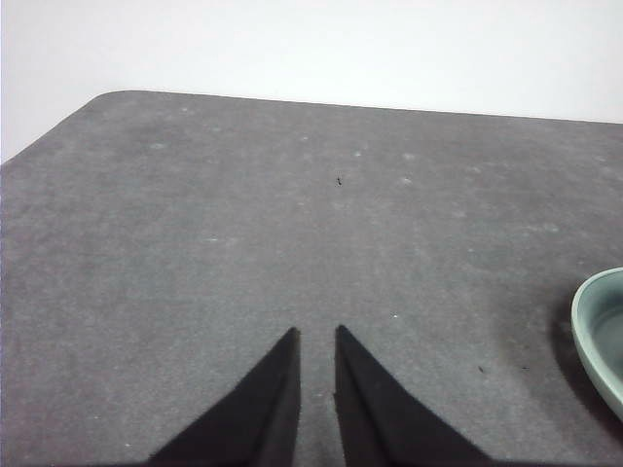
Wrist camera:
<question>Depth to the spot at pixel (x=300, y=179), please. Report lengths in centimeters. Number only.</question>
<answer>47.3</answer>
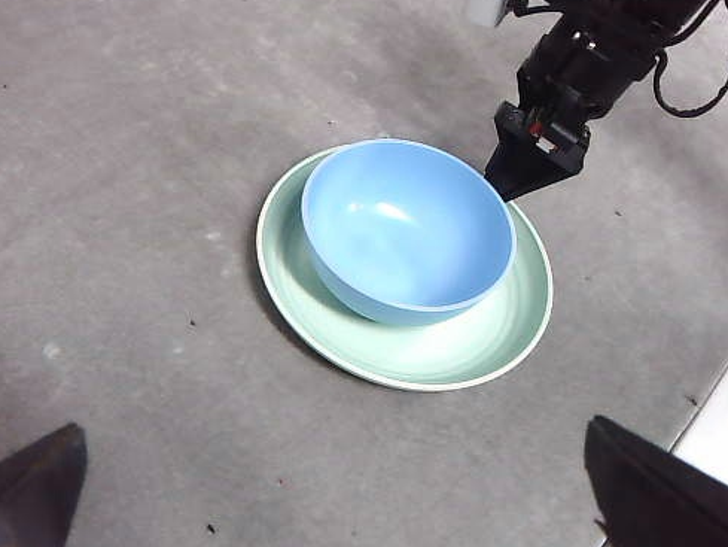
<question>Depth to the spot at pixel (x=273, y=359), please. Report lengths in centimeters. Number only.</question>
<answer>40.5</answer>
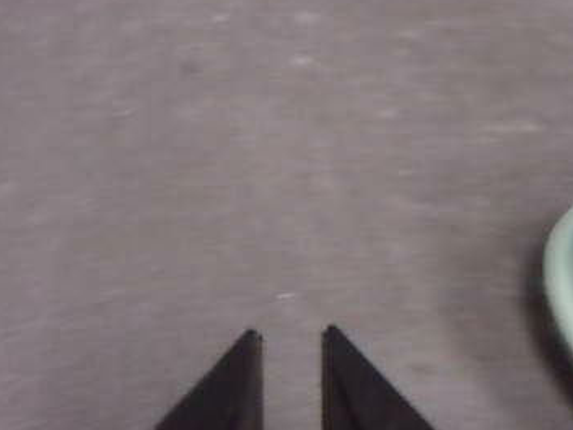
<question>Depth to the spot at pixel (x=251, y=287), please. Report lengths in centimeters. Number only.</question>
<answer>31.9</answer>
